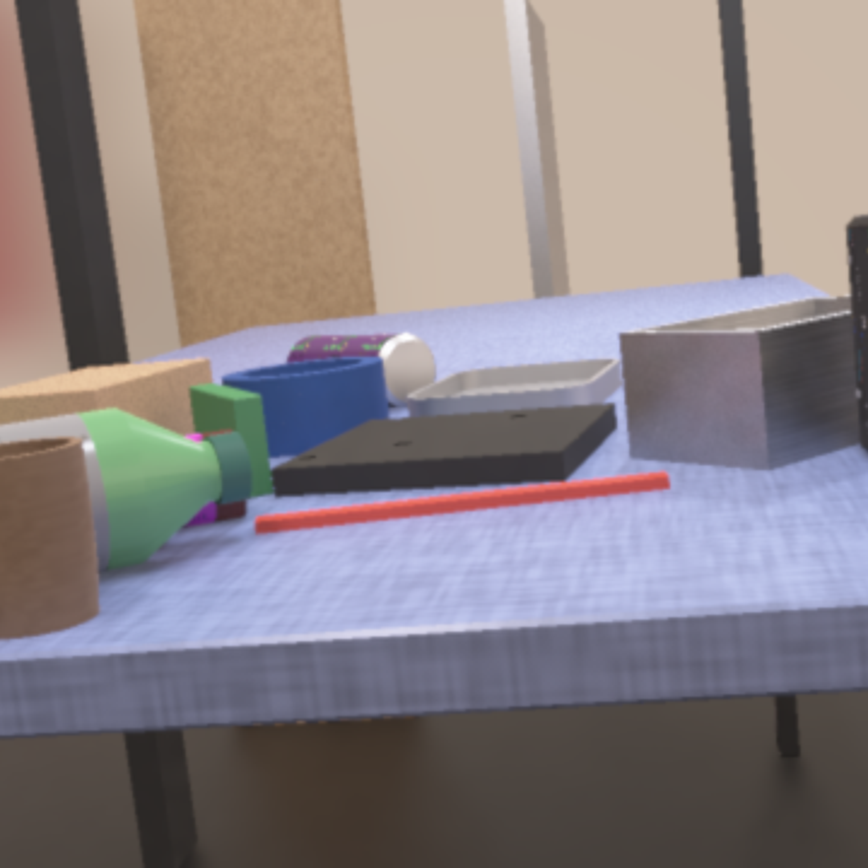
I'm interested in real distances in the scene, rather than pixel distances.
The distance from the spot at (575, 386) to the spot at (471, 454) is 8.6 inches.
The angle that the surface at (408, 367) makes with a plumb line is 0°.
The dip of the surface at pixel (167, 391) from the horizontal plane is 90°.
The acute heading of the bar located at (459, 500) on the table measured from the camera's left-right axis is 0°.
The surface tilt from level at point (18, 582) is 86°.
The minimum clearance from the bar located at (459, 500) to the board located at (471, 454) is 1.3 inches.
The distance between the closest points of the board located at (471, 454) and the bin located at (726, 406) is 0.9 inches.
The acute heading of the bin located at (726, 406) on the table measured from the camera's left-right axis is 37°.
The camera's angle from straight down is 82°.
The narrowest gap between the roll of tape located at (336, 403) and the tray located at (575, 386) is 0.8 inches.
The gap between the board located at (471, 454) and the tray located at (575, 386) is 2.4 inches.
